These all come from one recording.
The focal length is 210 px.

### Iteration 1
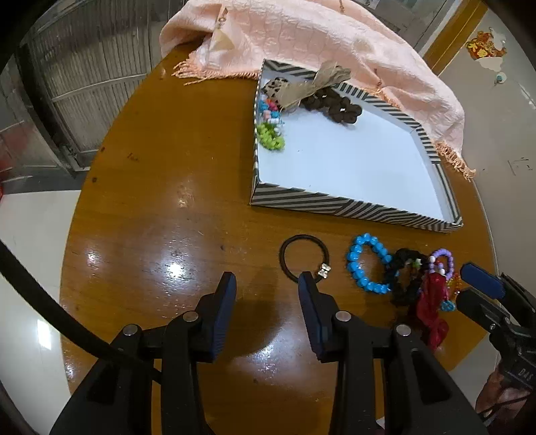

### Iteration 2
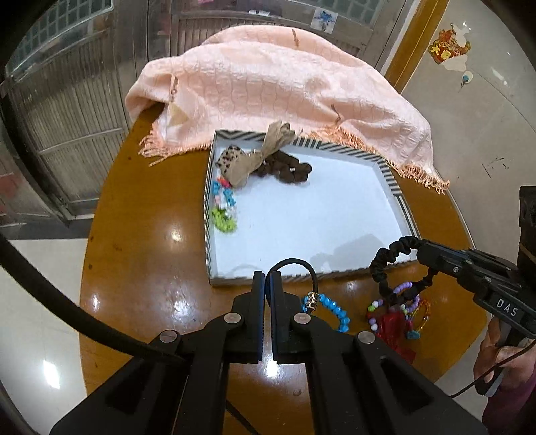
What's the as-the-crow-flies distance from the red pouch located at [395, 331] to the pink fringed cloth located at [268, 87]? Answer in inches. 17.3 in
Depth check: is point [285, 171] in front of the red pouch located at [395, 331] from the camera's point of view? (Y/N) N
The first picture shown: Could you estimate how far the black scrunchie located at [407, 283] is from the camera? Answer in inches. 7.6 in
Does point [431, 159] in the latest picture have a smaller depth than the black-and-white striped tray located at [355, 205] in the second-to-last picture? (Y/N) N
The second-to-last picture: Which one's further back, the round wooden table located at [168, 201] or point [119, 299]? The round wooden table located at [168, 201]
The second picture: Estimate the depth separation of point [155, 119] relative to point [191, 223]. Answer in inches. 3.4 in
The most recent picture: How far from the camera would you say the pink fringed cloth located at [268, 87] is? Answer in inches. 12.5 in
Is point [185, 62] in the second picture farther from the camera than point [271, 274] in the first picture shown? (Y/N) Y
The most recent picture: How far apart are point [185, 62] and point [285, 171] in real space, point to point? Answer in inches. 10.9 in
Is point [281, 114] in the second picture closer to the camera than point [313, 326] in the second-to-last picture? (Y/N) N
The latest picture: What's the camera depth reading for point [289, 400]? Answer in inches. 6.5 in
